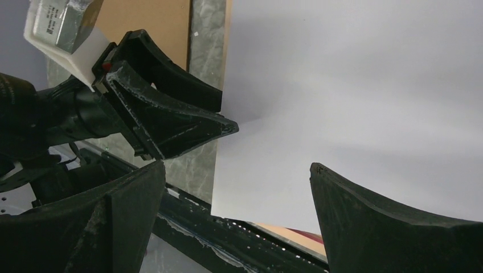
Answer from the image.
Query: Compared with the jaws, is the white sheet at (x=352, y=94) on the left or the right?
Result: right
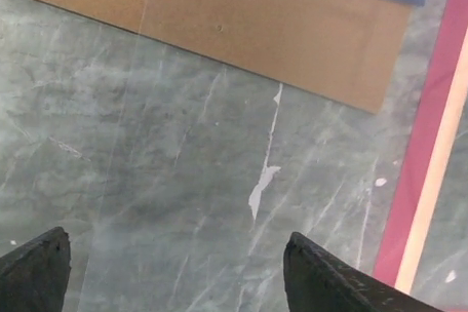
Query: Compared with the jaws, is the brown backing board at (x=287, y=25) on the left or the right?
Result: right
